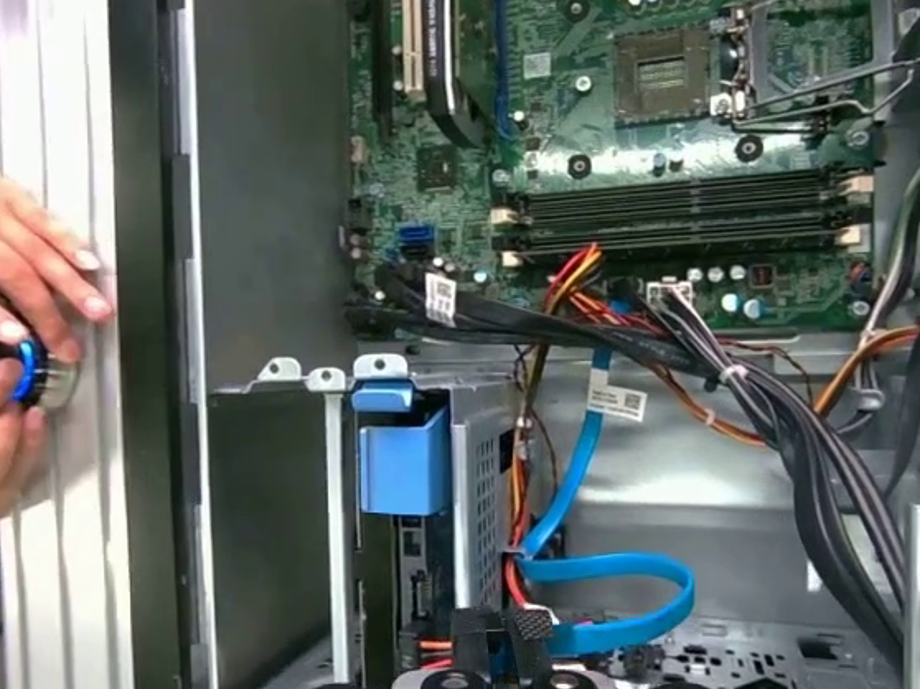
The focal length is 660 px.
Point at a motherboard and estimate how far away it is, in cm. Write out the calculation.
Pixel: (652, 124)
Opposite edges: (350, 159), (876, 159)
Span in pixels = 876 - 350 = 526 px
Actual span ~ 24.3 cm
Depth = focal length * actual span / span in pixels = 660 * 24.3 / 526 = 30.5 cm
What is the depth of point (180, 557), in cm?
20.1
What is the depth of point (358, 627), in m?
0.208
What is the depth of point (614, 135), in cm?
30.6
